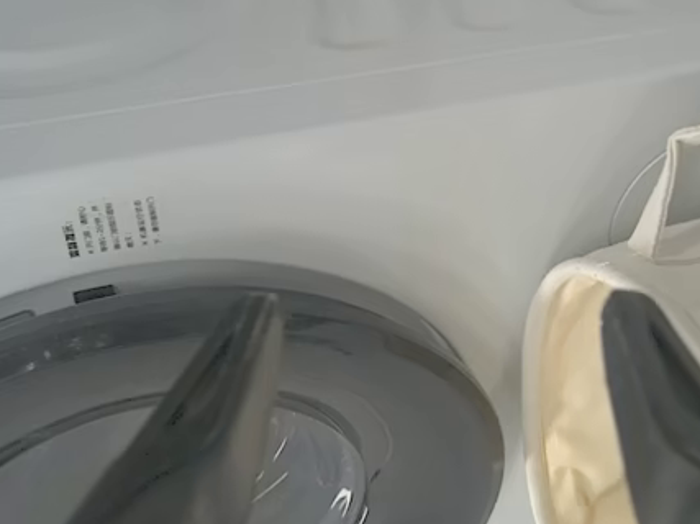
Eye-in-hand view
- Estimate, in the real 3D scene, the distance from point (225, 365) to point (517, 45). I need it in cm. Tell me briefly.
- The actual distance between point (225, 365) and point (517, 45) is close to 48.0 centimeters.
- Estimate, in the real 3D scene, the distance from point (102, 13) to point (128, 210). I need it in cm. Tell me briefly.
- The actual distance between point (102, 13) and point (128, 210) is close to 17.6 centimeters.
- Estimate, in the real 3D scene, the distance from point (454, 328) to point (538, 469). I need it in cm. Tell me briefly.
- The actual distance between point (454, 328) and point (538, 469) is close to 15.8 centimeters.
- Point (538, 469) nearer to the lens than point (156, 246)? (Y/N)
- N
